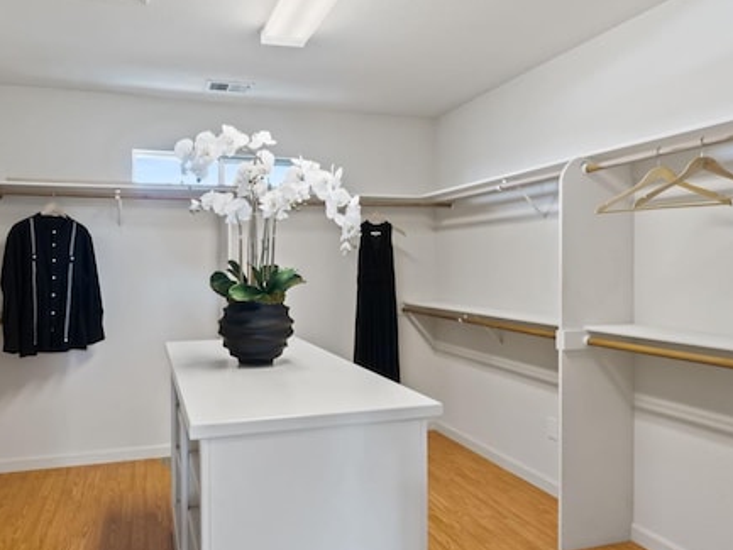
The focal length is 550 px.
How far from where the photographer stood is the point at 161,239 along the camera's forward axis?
3.73 metres

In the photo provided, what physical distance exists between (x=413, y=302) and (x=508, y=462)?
1346 mm

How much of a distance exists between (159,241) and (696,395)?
3175 millimetres

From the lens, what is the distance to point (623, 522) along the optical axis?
2.79 meters

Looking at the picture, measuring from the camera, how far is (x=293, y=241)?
13.5 ft

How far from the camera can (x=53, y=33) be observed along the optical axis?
103 inches

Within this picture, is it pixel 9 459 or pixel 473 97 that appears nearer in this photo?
pixel 9 459

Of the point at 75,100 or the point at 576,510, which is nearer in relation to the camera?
the point at 576,510

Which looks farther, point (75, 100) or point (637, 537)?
point (75, 100)

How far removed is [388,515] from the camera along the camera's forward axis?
4.78ft

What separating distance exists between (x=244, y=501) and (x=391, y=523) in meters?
0.40

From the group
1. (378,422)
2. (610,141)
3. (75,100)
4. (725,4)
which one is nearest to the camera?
(378,422)

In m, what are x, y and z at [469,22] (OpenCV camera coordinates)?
(0.50, -1.24, 2.76)

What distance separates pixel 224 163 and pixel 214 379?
2628 millimetres

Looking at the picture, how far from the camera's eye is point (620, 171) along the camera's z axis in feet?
8.85

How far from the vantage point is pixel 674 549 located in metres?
2.62

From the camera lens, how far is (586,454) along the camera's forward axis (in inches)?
106

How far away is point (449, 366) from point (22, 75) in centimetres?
357

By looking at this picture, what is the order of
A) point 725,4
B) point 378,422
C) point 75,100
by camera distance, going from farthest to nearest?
1. point 75,100
2. point 725,4
3. point 378,422

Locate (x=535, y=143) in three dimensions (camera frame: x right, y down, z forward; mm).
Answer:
(1015, -808, 3481)

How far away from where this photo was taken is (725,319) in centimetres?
241

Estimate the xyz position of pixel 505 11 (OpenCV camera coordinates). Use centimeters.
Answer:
(64, -124, 265)

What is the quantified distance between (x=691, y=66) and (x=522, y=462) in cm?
237
